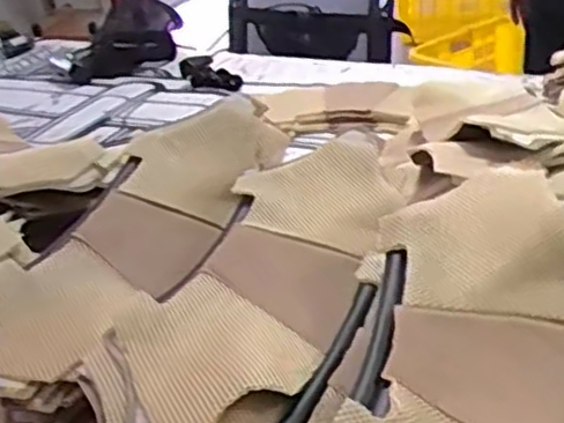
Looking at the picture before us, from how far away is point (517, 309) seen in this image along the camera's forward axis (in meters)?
0.529

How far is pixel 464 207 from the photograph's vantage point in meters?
0.589

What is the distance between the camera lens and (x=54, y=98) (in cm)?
140.2

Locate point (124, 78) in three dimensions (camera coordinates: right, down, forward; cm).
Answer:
(-27.6, -23.3, 138.9)

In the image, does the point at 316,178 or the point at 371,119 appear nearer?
the point at 316,178

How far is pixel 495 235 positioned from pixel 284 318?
0.531 feet

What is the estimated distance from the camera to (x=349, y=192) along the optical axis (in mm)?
668

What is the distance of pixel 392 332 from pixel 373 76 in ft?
2.688

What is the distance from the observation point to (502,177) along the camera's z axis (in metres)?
0.597

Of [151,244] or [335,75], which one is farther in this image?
[335,75]

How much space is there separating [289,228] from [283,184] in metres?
0.046

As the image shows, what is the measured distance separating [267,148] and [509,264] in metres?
0.276

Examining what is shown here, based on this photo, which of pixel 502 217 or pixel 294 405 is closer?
pixel 294 405

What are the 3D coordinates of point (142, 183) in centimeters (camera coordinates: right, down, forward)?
(-12.7, -2.6, 72.8)

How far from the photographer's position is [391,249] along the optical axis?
0.567m

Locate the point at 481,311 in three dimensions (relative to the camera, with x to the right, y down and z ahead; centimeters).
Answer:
(13.1, 6.6, 52.8)

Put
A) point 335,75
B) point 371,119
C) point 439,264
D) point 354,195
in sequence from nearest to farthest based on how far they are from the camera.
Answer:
point 439,264
point 354,195
point 371,119
point 335,75

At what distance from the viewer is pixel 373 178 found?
26.23 inches

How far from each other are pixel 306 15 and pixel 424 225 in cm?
137.8

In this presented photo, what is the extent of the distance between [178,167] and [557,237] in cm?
34.0

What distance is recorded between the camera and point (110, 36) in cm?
151.5

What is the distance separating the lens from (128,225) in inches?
27.04

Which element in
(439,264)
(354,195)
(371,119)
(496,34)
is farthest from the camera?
(496,34)
